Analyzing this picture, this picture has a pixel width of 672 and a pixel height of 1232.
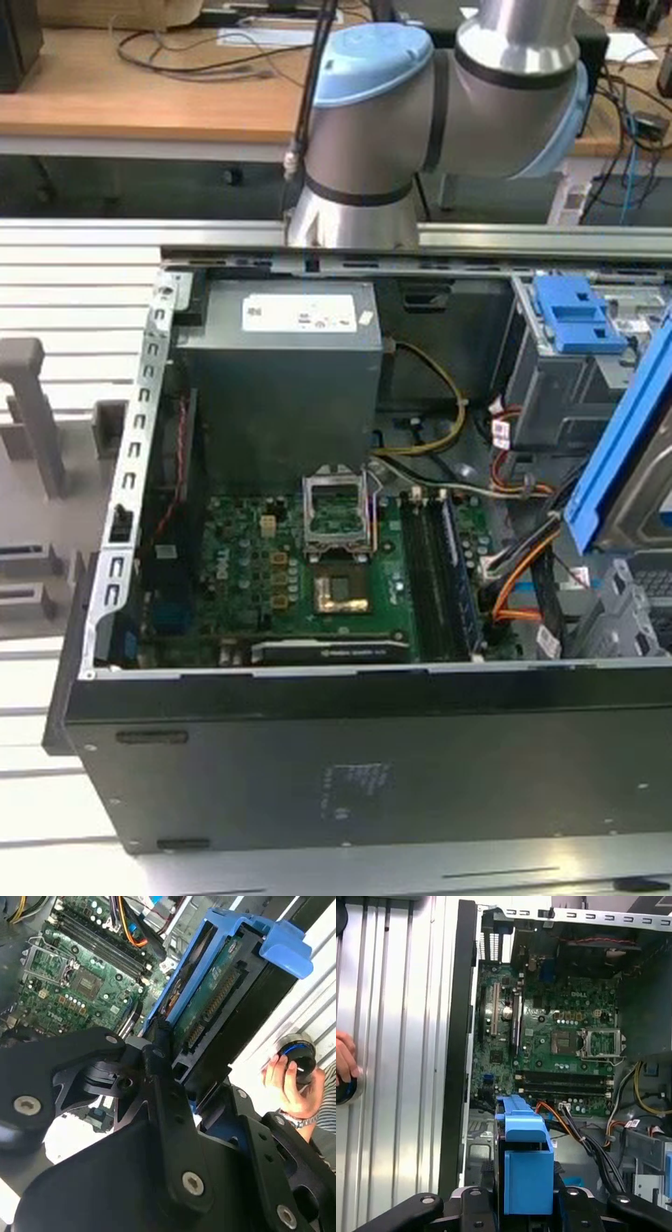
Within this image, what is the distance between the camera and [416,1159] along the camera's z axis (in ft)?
1.514

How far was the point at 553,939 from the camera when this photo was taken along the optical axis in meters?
0.377

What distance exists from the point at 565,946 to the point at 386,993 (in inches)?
12.30

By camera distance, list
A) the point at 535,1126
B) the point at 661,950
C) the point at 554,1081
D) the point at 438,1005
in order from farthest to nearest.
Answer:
the point at 438,1005 → the point at 554,1081 → the point at 661,950 → the point at 535,1126

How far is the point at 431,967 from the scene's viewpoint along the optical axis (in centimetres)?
48.7

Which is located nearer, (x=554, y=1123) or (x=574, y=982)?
(x=554, y=1123)

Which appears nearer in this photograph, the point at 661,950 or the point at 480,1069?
the point at 661,950

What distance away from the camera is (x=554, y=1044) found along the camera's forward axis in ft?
1.515

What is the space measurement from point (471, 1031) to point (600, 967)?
0.210 meters

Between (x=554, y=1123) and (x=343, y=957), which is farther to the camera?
(x=343, y=957)

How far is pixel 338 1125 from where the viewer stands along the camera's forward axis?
0.460 m

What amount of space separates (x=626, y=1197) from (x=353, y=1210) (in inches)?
19.38

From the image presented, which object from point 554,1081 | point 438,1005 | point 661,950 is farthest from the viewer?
point 438,1005

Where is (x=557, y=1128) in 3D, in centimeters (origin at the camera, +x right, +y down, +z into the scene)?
(7.8, 9.3, 40.4)

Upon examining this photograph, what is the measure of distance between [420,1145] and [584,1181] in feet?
0.931

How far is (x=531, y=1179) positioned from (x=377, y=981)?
475mm

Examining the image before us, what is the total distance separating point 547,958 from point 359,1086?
0.369 m

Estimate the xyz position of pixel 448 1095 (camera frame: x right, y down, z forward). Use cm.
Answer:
(-5.9, 3.3, 29.6)

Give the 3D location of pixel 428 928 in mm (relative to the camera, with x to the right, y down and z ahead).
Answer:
(-134, -242, 492)

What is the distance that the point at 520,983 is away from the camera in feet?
1.331

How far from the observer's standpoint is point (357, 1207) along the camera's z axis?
45.3 centimetres

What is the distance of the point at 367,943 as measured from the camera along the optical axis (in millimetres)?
486

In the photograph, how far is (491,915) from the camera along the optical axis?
32.5 cm
